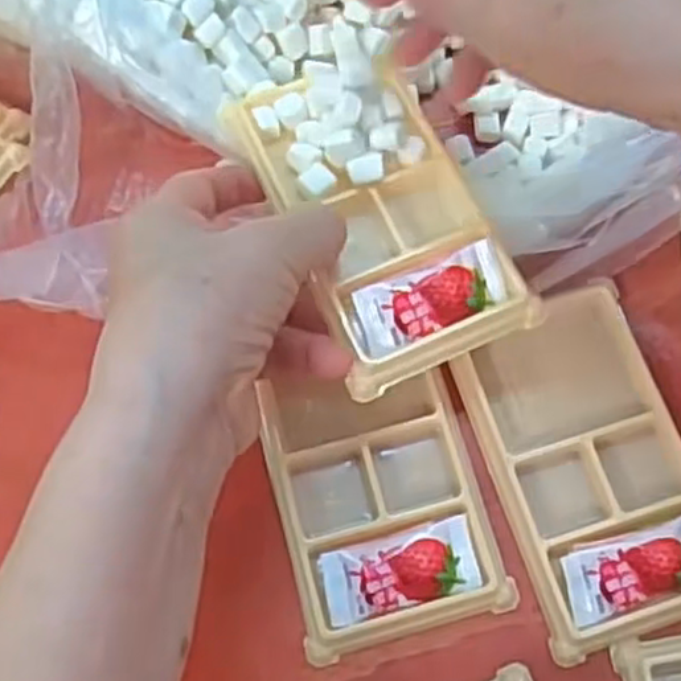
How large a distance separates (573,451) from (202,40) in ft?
0.755

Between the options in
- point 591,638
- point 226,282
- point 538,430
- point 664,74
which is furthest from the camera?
point 538,430

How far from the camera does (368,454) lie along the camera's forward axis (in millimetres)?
370

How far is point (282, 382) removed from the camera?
39.3cm

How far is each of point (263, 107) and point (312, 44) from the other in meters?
0.059

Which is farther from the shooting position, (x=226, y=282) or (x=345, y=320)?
(x=345, y=320)

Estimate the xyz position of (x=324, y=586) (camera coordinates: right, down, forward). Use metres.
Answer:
(-0.006, 0.091, 0.353)

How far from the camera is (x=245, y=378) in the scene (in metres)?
0.294

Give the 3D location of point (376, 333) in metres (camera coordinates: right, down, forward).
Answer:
(0.013, -0.003, 0.347)

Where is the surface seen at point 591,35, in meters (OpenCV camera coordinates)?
(0.074, -0.090, 0.269)

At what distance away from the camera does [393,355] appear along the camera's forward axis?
13.53 inches

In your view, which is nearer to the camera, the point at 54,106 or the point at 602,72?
the point at 602,72

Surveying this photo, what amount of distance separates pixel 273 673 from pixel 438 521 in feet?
0.271

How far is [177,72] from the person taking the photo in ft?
1.286

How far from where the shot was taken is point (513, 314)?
35.4 cm

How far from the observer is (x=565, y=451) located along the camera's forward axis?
376 mm

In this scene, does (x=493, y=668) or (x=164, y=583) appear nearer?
(x=164, y=583)

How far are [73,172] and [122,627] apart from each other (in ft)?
0.705

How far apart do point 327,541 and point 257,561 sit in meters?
0.030

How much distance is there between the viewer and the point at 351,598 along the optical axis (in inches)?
13.83

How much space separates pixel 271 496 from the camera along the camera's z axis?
376 millimetres

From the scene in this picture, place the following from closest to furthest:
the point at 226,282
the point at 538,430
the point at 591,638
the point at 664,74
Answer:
the point at 664,74 < the point at 226,282 < the point at 591,638 < the point at 538,430

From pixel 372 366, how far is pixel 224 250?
0.256 ft
